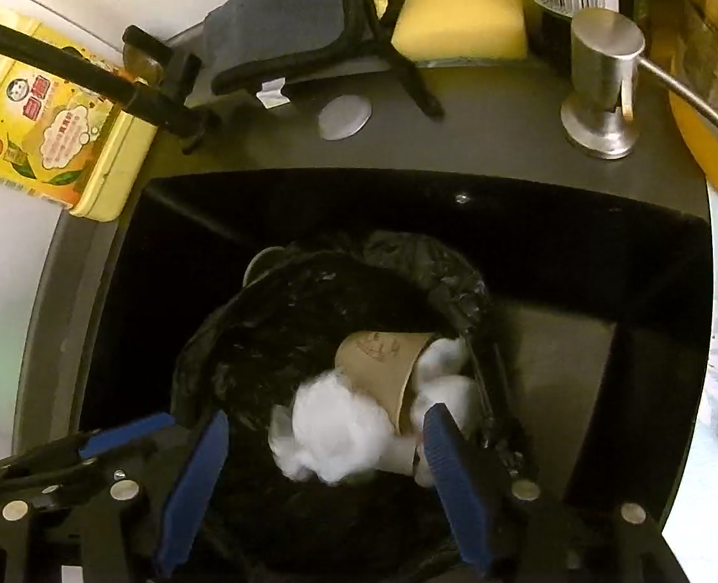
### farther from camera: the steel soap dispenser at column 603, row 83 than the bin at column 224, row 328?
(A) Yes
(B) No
B

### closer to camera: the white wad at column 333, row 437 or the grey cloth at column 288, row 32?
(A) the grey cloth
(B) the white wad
A

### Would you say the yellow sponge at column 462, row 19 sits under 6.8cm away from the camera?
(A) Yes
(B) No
B

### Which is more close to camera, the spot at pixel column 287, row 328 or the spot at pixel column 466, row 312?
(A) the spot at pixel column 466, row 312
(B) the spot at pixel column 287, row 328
A

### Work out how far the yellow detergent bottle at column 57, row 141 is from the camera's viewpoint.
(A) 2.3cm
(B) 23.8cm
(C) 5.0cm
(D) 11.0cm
B

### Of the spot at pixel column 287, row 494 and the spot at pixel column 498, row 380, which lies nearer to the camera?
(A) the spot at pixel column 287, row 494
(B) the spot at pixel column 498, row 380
B

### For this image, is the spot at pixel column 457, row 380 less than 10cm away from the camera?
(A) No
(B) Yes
A

